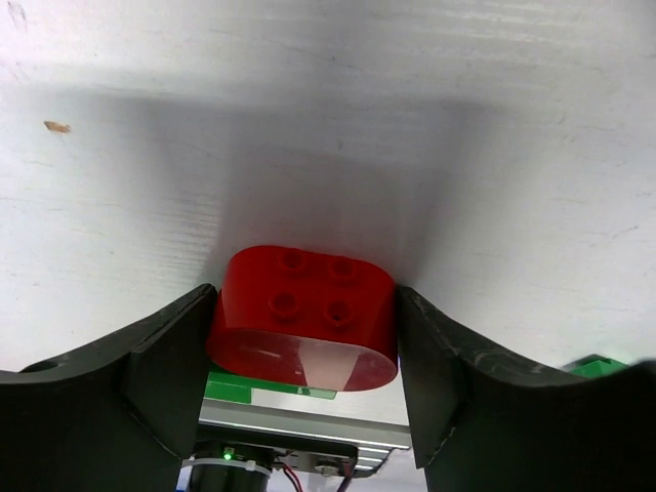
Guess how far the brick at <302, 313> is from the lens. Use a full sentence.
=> In camera coordinates, the brick at <302, 313> has a depth of 4.7 inches.
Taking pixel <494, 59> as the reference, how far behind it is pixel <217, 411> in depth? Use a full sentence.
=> Taking pixel <494, 59> as the reference, pixel <217, 411> is farther away by 8.7 inches.
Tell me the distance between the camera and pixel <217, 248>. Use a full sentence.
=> As far as I can tell, pixel <217, 248> is 5.6 inches from the camera.
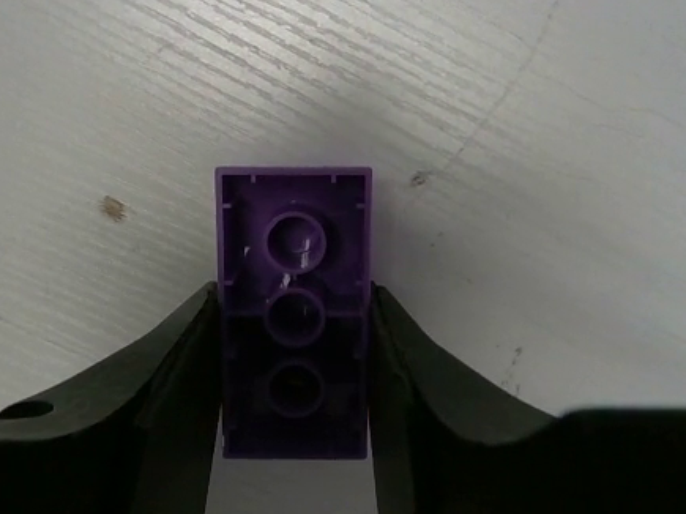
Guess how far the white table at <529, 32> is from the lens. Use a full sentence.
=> In camera coordinates, the white table at <529, 32> has a depth of 5.5 inches.
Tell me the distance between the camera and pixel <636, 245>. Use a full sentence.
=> As far as I can tell, pixel <636, 245> is 6.0 inches from the camera.
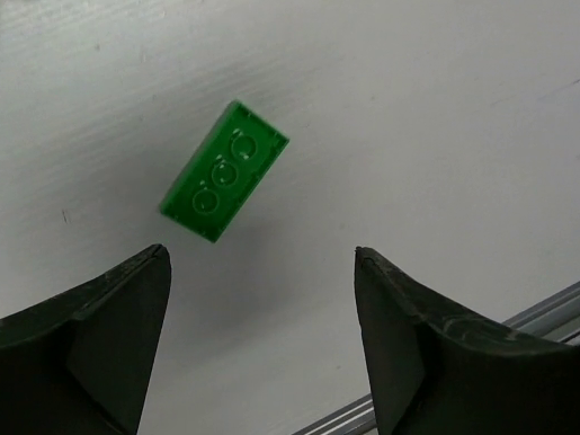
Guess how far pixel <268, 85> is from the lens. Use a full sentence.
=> In camera coordinates, pixel <268, 85> has a depth of 8.3 inches.
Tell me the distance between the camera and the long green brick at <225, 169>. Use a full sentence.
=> As far as I can tell, the long green brick at <225, 169> is 8.3 inches from the camera.
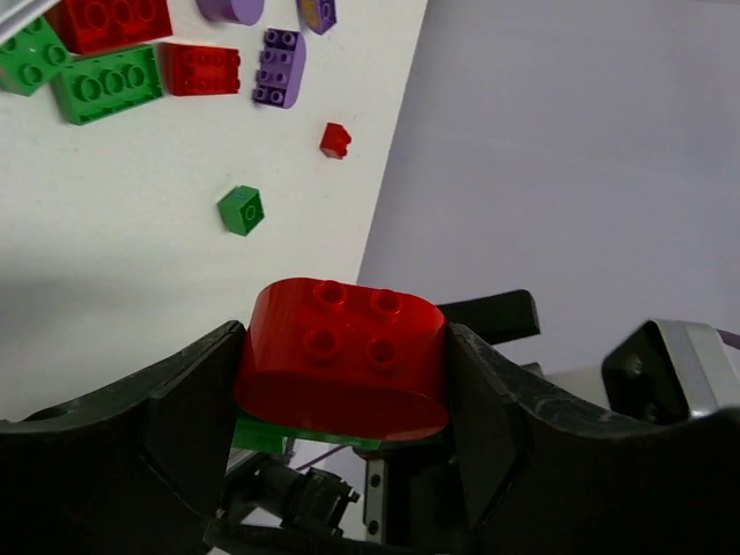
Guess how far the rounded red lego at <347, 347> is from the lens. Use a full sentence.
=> In camera coordinates, the rounded red lego at <347, 347> has a depth of 4.9 inches.
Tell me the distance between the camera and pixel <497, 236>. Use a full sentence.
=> As far as I can tell, pixel <497, 236> is 29.8 inches from the camera.
